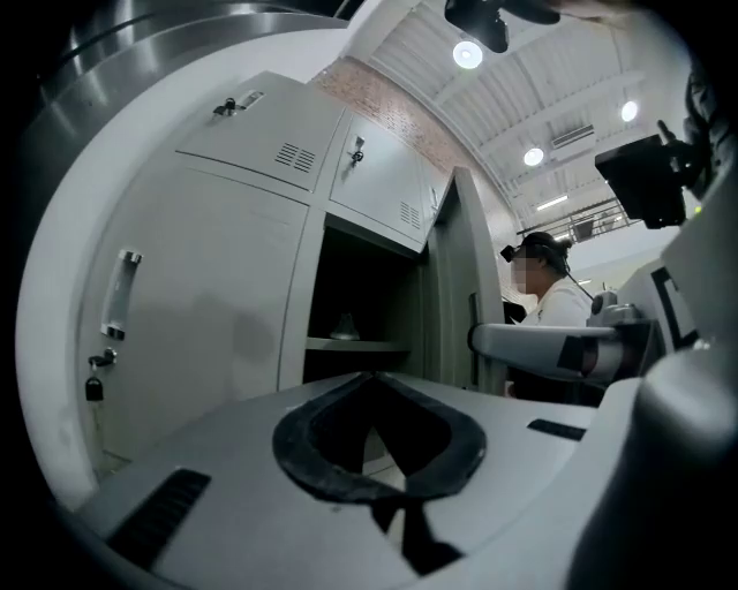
Range to the spot at (416, 331)?
Answer:
37.6 centimetres
How do the spot at (300, 314) and the spot at (246, 338) compare, which is closer to the camera?
Answer:
the spot at (246, 338)
Can you estimate how far the spot at (300, 314) is from the spot at (246, 338)?
Answer:
7.4 centimetres
Which is at less depth: the spot at (362, 178) or the spot at (277, 189)?
Answer:
the spot at (277, 189)
Is the spot at (367, 241) set back farther from the camera than the spot at (261, 368)? Return a boolean.
Answer:
true
How far is the spot at (362, 178) away from the spot at (416, 331)?
Answer:
36.1 centimetres
Find the distance between the spot at (367, 241) and the spot at (277, 189).
Answer:
18.8 centimetres
